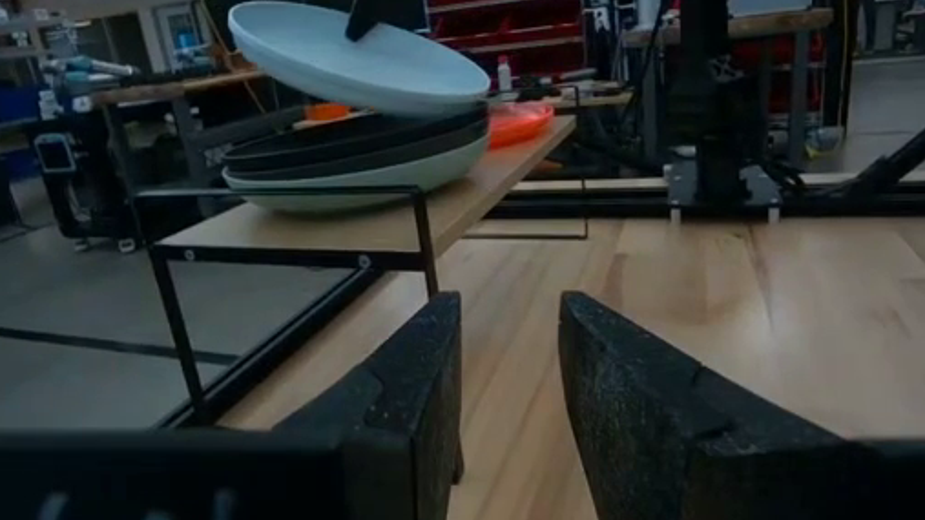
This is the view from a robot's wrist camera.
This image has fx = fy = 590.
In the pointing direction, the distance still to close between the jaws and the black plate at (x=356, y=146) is 246 mm.
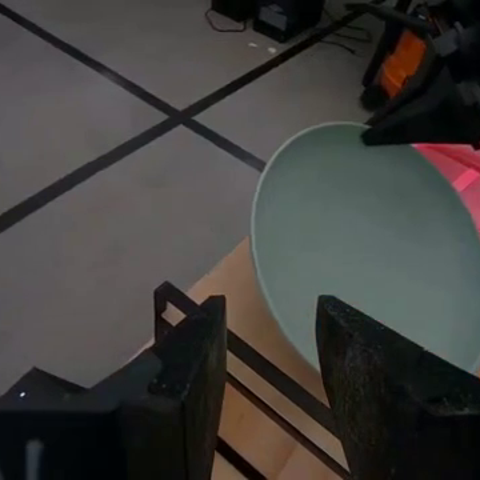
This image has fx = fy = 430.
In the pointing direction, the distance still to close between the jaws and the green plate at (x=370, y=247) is 221 mm.
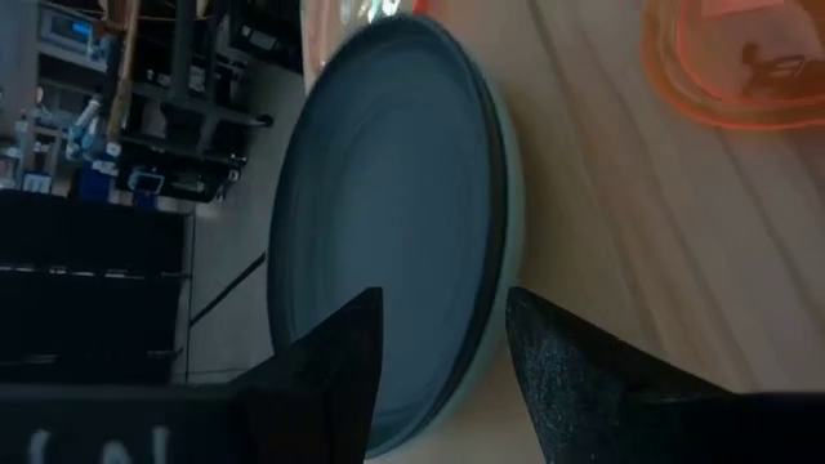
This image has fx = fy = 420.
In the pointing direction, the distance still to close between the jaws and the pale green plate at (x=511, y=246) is 19 mm.
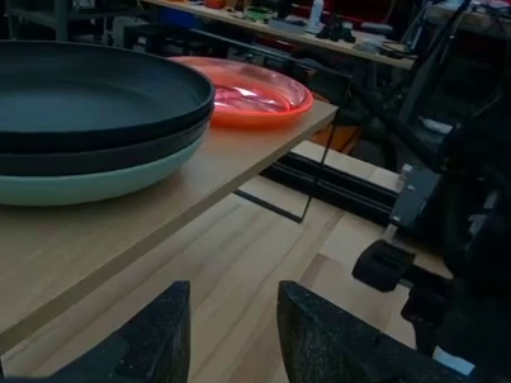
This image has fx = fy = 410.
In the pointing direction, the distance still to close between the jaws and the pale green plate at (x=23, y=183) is 71 mm.
